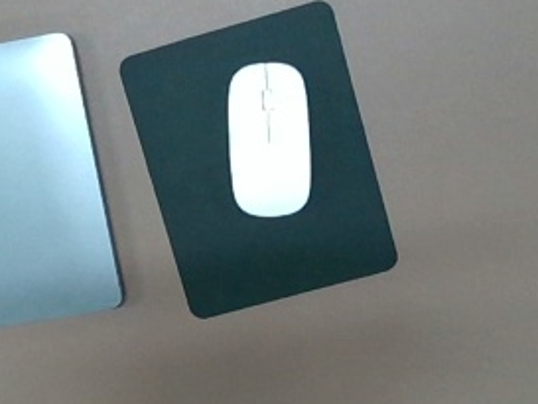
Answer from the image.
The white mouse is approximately 6cm in width.
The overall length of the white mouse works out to 11cm.
